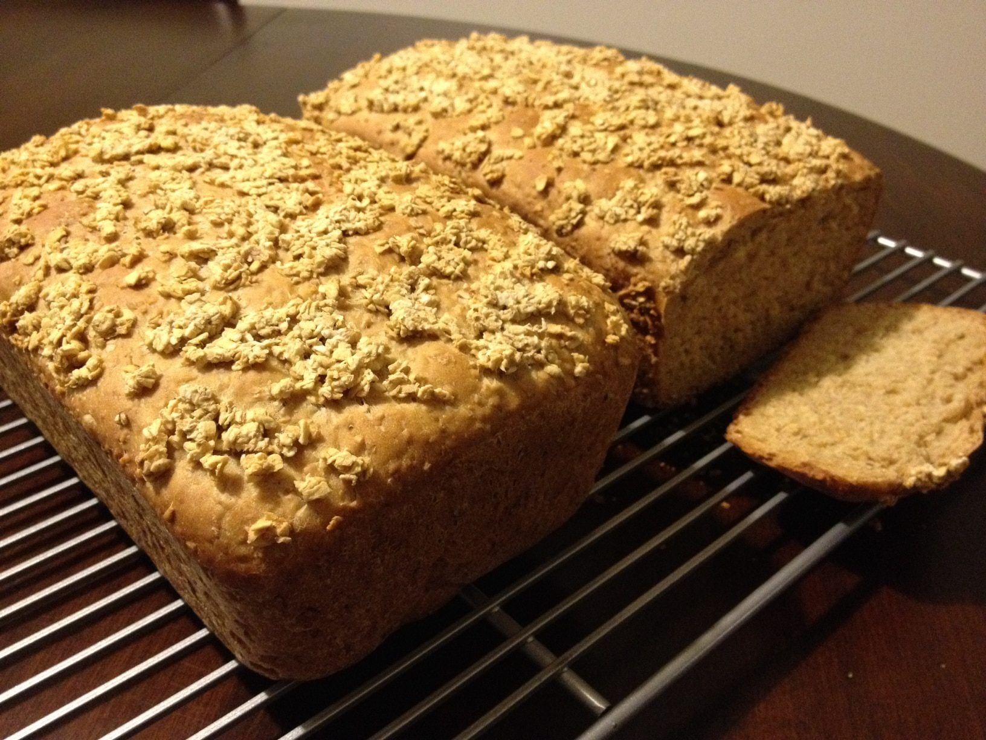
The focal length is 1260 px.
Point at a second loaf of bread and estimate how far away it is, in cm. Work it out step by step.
Pixel: (633, 185)
Endpoints: (361, 66), (842, 283)
Apparent size = sqrt((842 - 361)^2 + (283 - 66)^2) = 528 px
True size: about 17.0 cm
Depth = focal length * true size / apparent size = 1260 * 17.0 / 528 = 40.6 cm
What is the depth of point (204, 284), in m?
0.33
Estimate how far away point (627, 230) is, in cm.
38.1
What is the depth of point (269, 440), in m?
0.30
